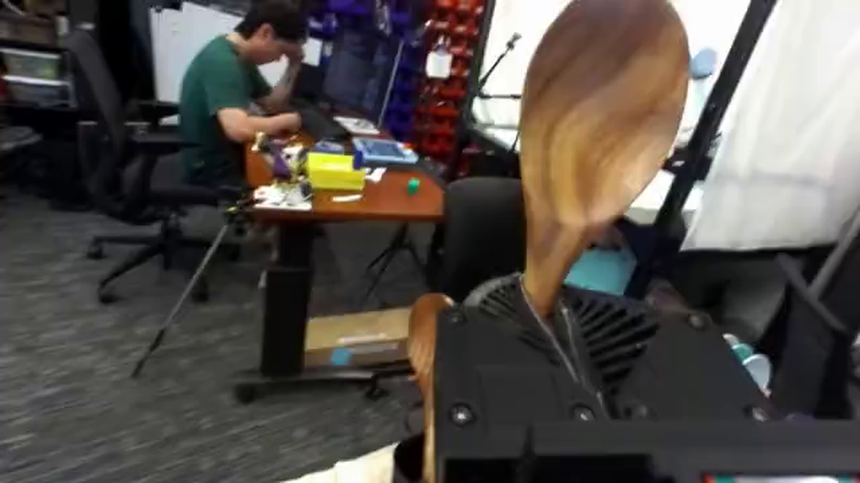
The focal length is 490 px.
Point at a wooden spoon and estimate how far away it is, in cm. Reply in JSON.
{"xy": [605, 93], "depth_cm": 18.0}
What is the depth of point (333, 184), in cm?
157.6
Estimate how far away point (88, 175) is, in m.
2.691
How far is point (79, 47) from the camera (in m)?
1.823
